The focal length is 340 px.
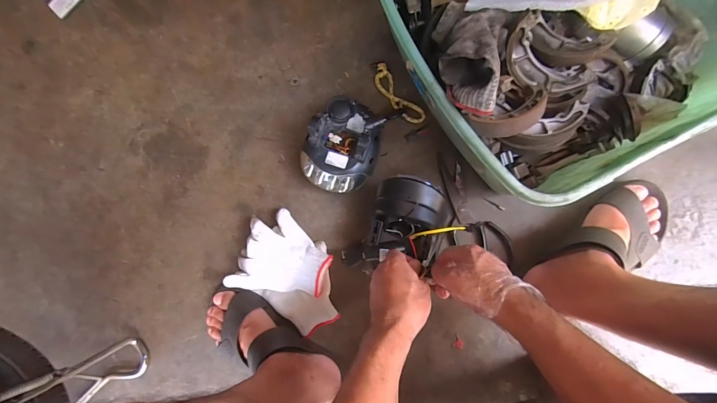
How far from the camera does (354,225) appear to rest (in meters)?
0.57

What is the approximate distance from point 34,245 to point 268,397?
0.59 m

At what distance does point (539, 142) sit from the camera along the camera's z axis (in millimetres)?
417

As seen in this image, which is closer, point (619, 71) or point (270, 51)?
point (619, 71)

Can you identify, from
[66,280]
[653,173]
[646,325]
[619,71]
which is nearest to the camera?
[646,325]

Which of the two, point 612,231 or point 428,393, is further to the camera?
point 428,393

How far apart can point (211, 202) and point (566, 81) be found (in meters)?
0.58

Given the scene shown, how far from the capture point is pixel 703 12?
42.1 centimetres

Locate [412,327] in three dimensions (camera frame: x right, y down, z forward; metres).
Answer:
(0.057, 0.135, 0.360)

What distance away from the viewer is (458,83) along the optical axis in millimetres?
392

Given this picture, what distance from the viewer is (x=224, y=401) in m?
0.35

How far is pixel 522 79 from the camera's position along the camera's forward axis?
433 millimetres

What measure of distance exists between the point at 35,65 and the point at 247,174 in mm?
521

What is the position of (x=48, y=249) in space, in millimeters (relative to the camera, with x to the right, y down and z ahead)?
(-590, 92, 641)

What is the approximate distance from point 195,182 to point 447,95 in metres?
0.47

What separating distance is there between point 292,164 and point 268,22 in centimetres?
27.7

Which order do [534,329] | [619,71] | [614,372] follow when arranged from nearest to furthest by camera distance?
[614,372] → [534,329] → [619,71]

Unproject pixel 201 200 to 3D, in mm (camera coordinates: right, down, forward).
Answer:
(-284, -1, 611)

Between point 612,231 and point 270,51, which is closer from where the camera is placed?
point 612,231

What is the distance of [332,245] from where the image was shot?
57.0cm

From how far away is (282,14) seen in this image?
62.7 centimetres

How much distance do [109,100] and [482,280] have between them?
734mm

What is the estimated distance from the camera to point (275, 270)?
55.1cm
